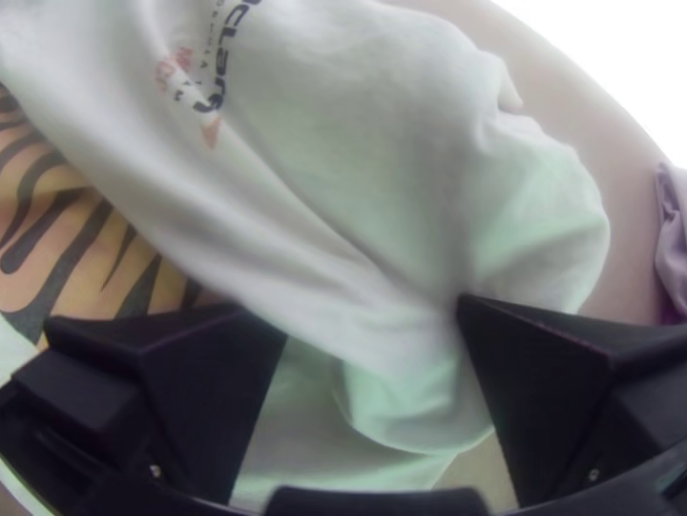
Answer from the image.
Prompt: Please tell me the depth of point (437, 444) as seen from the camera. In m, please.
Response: approximately 0.100 m

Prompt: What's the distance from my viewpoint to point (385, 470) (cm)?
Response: approximately 10.4 cm

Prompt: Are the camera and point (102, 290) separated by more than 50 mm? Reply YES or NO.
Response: YES

